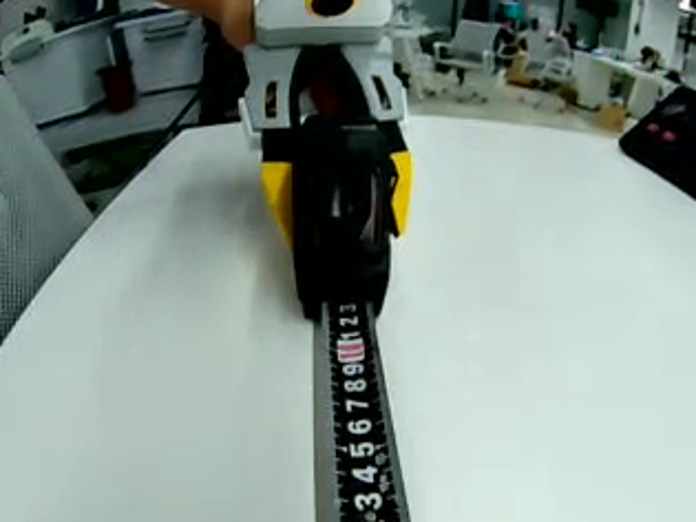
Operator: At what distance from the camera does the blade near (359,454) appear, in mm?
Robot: 146
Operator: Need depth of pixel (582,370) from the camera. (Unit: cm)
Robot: 19.5
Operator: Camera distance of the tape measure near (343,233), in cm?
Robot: 20.7
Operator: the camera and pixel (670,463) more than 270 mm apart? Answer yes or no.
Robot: No
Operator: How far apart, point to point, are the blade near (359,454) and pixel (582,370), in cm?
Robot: 11.8
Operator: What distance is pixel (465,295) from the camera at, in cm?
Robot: 25.0
